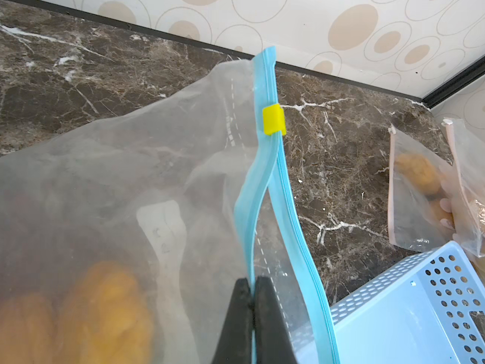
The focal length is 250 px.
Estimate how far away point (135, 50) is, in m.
0.39
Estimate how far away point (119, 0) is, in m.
0.41
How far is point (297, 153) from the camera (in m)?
0.44
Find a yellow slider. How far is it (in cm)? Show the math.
Pixel: (273, 119)
Edges: (273, 104), (275, 132)
Span in pixels = √((275 - 273)² + (132 - 104)²) = 28 px
True span ≈ 1.3 cm
Depth = focal length × true span / span in pixels = 250 × 1.3 / 28 = 11.6 cm
